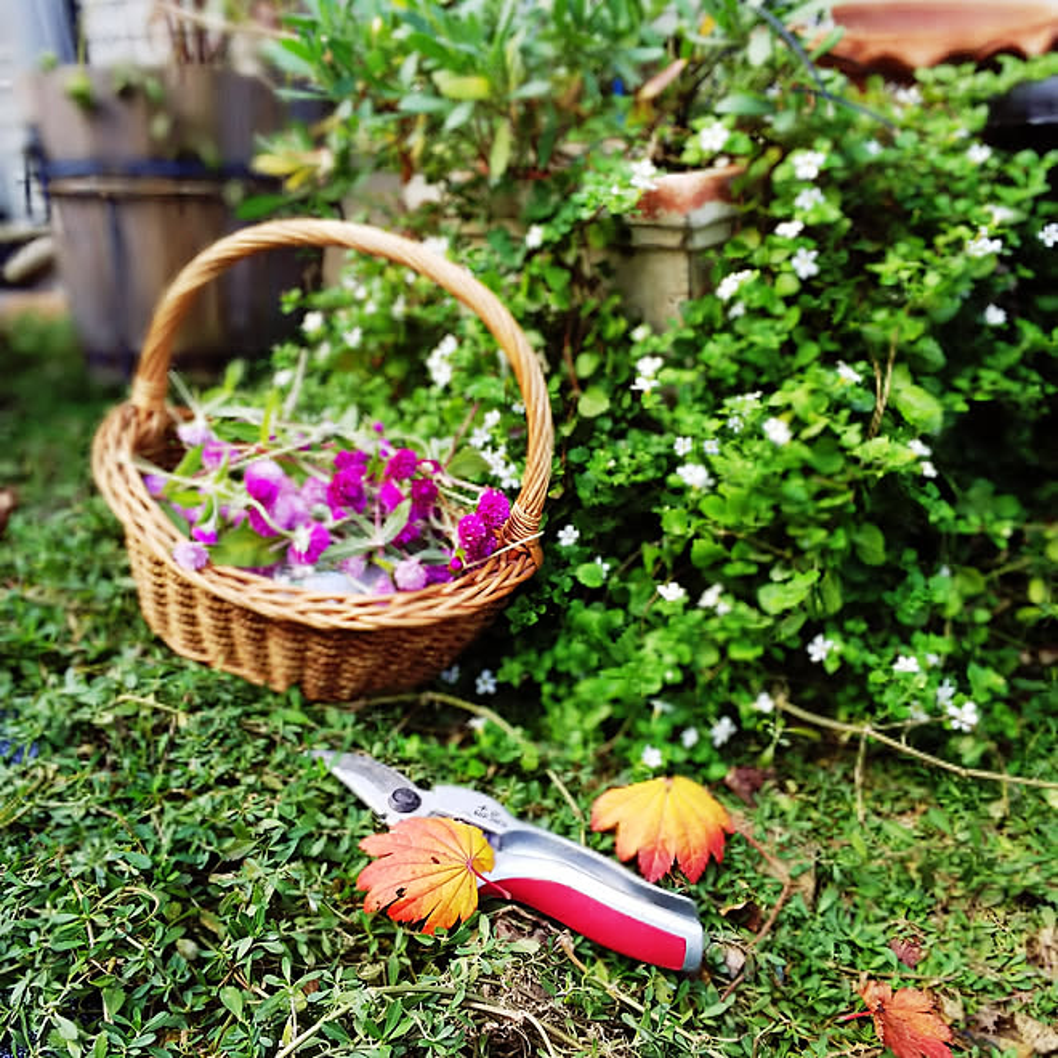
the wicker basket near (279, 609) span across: 23.7 cm
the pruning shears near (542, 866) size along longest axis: 19.2 cm
